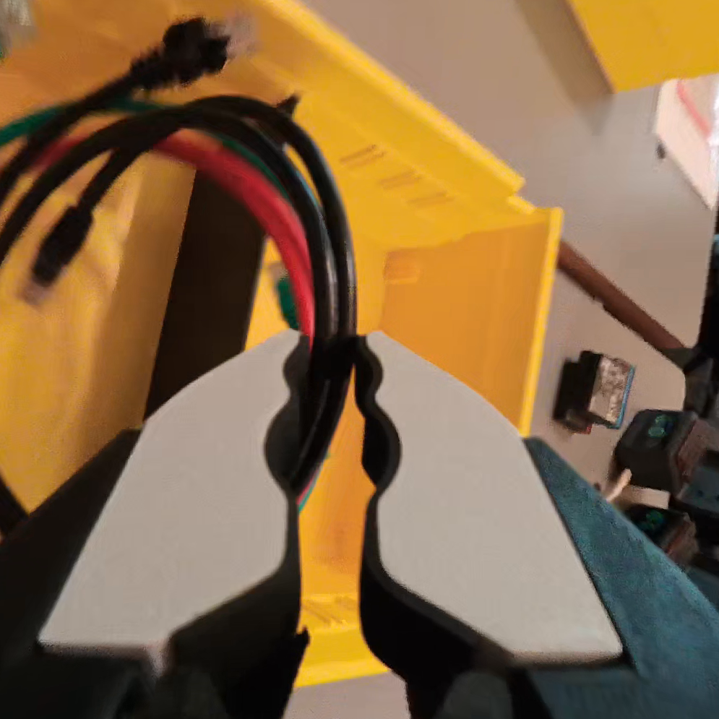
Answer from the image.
> quick q: the spot at 329,675 farther from cam than the spot at 181,524?
1) No
2) Yes
2
> quick q: the spot at 381,480 farther from cam than the spot at 569,72?
1) Yes
2) No
2
> quick q: the spot at 209,105 farther from cam than the spot at 530,162?
1) Yes
2) No
2
> Give me the range from the camera to the spot at 381,294.
1) 688 mm
2) 353 mm
2
